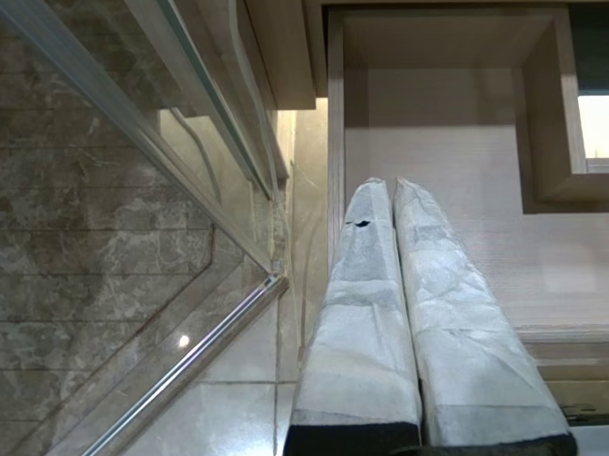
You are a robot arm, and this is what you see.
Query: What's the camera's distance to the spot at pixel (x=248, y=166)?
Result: It's 0.718 m away.
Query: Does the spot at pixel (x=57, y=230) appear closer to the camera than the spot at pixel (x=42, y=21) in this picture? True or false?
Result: false
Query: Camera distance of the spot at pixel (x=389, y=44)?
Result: Close to 0.647 m.
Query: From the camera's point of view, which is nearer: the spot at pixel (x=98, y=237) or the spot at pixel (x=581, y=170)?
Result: It looks like the spot at pixel (x=581, y=170) is nearer.
